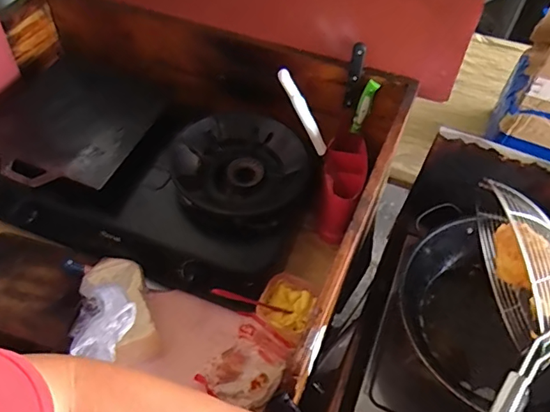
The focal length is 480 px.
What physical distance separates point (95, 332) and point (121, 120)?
49.5 centimetres

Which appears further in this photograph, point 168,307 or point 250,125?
point 250,125

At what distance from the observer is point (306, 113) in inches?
32.60

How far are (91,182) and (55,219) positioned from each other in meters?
0.12

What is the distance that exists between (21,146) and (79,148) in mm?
159

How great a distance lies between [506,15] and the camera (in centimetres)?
249.5

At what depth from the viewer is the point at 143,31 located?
39.38 inches

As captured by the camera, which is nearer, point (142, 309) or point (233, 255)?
point (142, 309)

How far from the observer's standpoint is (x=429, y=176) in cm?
80.5

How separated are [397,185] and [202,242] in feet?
1.59

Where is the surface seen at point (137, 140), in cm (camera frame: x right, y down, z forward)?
(-26.4, -12.5, 90.9)

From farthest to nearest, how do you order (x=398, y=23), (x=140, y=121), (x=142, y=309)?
(x=140, y=121) > (x=398, y=23) > (x=142, y=309)

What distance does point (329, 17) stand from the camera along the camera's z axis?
3.070 ft

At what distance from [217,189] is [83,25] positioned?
20.22 inches

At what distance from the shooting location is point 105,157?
2.879 feet

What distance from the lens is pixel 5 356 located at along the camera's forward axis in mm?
336

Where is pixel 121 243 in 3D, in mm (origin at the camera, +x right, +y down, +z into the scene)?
(-281, 68, 873)

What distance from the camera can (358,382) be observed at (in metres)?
0.73

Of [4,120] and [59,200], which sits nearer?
[59,200]

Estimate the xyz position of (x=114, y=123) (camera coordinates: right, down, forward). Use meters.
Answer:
(-0.321, -0.165, 0.946)

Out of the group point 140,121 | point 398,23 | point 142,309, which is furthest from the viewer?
point 140,121

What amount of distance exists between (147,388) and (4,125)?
2.765 feet

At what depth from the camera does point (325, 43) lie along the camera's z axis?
3.182ft
